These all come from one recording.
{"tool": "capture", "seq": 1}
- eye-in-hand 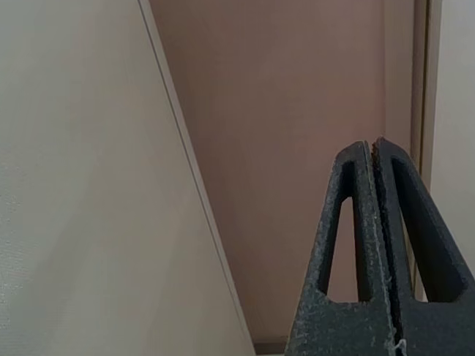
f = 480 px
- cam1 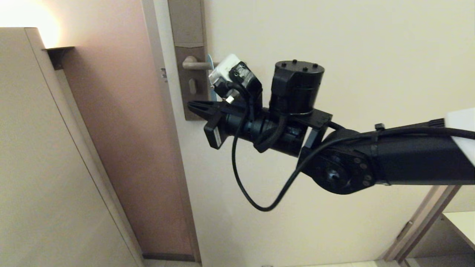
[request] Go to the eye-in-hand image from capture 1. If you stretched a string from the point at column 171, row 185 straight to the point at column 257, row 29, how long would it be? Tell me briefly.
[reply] About 8.7 inches, straight-line.
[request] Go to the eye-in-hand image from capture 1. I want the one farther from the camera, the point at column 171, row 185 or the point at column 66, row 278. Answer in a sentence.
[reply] The point at column 171, row 185 is further away.
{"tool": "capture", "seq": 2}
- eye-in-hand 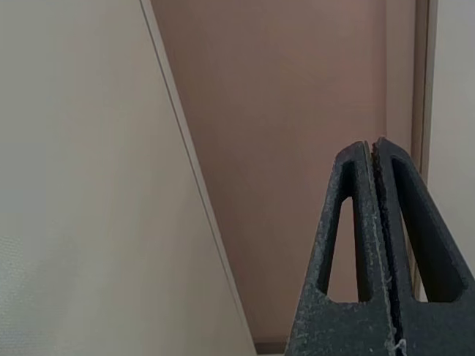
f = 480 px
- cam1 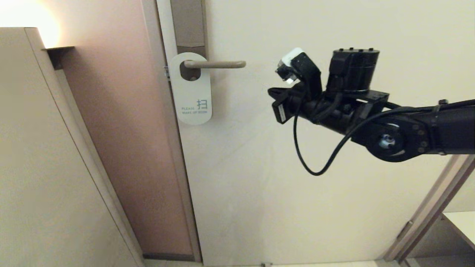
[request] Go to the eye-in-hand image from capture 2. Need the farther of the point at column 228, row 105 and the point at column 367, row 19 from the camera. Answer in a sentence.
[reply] That's the point at column 228, row 105.
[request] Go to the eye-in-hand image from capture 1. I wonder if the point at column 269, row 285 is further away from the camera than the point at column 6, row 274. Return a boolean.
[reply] true
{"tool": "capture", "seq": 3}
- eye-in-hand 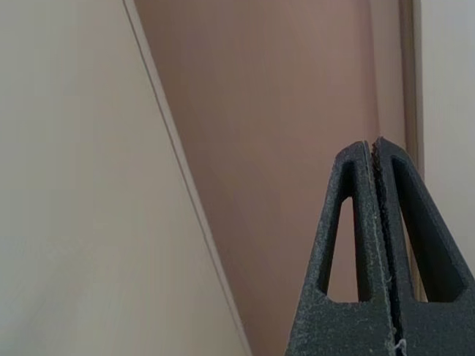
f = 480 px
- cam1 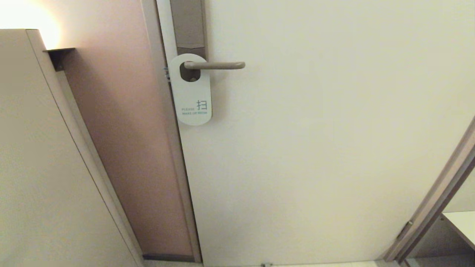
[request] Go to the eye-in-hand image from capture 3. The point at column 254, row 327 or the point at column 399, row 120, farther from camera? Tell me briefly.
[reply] The point at column 254, row 327, I'd say.
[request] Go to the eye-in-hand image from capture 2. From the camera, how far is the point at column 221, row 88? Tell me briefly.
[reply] About 24.8 inches from the camera.
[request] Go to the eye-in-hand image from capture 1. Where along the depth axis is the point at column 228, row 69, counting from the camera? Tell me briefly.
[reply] Close to 24.1 inches.
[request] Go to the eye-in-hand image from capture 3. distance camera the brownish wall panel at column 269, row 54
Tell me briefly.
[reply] Somewhere near 23.3 inches.
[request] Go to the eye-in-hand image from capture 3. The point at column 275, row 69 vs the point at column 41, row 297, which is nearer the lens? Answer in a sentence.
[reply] The closer one is the point at column 41, row 297.
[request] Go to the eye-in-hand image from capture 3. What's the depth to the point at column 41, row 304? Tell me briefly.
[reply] Around 11.5 inches.
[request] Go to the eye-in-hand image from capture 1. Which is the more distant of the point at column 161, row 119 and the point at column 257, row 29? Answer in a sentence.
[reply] The farther one is the point at column 257, row 29.
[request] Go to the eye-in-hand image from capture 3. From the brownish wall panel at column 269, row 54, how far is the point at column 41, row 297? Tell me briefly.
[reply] Around 15.7 inches, point to point.
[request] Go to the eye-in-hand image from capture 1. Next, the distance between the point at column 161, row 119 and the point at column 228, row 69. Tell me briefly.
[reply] Straight line: 6.7 inches.
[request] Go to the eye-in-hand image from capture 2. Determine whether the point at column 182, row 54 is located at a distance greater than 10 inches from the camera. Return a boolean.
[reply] true
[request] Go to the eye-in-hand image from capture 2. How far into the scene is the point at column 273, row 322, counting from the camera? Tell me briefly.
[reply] Close to 35.0 inches.
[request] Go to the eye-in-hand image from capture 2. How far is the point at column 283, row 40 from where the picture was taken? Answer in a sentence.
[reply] Its depth is about 22.6 inches.
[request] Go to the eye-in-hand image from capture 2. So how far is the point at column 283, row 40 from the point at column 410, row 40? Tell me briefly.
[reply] 6.0 inches
